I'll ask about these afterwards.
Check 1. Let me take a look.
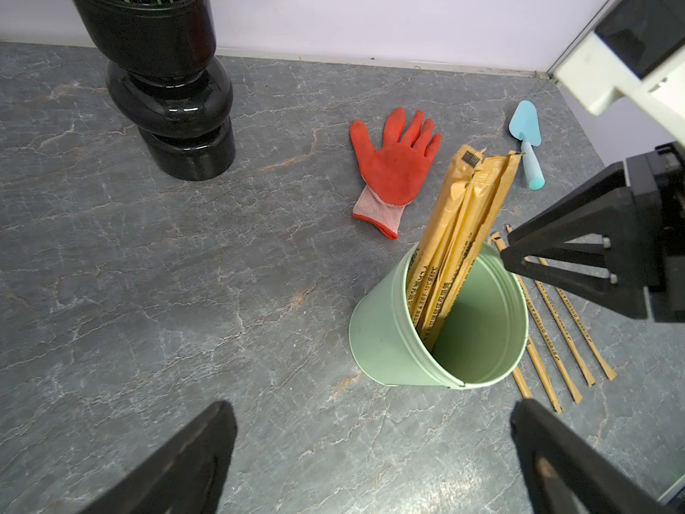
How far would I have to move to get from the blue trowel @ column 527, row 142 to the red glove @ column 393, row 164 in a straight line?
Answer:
Straight line: 29.7 cm.
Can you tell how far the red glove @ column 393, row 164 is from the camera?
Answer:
The red glove @ column 393, row 164 sits about 42.1 cm away.
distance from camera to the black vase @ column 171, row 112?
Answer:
Somewhere near 27.6 cm.
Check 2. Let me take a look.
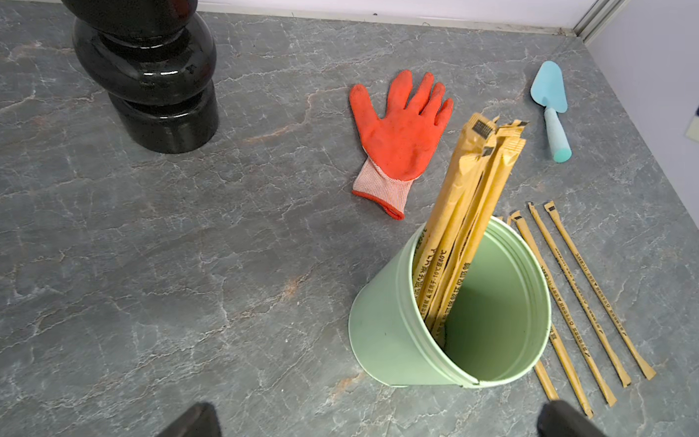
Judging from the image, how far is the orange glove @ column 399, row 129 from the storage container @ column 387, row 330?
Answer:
Straight line: 28.2 cm.
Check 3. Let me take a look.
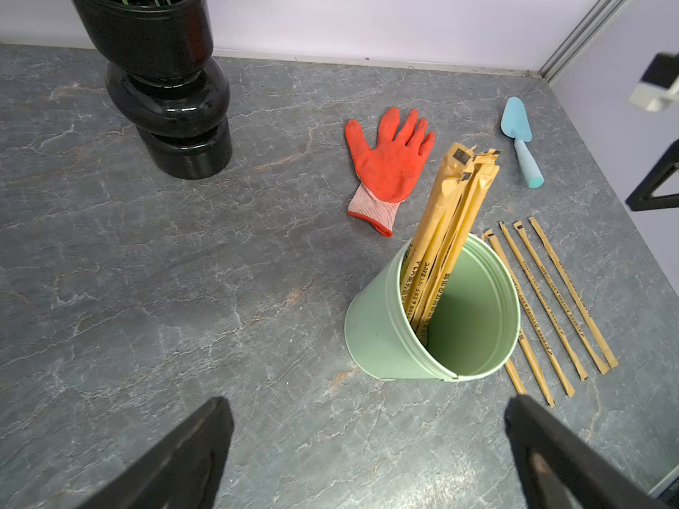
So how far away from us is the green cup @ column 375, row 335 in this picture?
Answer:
The green cup @ column 375, row 335 sits about 23.6 cm away.
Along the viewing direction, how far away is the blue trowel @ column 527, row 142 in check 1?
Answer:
Looks like 51.3 cm.
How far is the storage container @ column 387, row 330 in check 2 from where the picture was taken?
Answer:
22.6 cm, roughly.
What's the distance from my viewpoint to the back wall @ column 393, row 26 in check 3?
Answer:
I'd estimate 49.6 cm.
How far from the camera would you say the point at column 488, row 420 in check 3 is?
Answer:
Roughly 33.0 cm.
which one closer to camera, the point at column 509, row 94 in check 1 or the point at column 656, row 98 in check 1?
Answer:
I'd say the point at column 656, row 98 in check 1.
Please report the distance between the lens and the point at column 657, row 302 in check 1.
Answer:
Maybe 12.8 cm.
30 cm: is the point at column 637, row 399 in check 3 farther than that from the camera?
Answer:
yep
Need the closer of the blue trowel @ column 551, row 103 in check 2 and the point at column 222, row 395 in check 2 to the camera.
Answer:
It looks like the point at column 222, row 395 in check 2 is nearer.
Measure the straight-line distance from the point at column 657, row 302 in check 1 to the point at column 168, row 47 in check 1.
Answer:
About 34.5 cm apart.
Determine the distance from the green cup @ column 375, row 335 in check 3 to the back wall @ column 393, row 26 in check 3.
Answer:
Roughly 51.6 cm.
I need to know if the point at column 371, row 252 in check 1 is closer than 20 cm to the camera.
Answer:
nope
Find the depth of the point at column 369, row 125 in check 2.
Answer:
Roughly 43.0 cm from the viewpoint.
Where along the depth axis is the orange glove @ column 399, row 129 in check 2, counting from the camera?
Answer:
43.9 cm.
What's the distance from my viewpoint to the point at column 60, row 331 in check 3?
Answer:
That's 28.2 cm.
